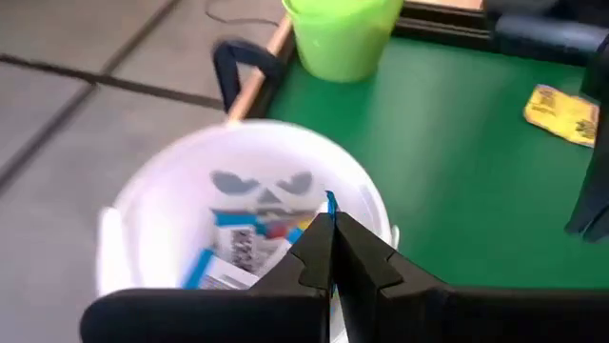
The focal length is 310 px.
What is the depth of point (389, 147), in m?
0.335
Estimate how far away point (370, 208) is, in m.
0.173
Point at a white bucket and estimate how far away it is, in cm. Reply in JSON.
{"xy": [155, 232], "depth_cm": 18.8}
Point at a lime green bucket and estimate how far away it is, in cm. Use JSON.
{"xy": [343, 28], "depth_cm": 31.8}
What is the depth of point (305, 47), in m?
0.368
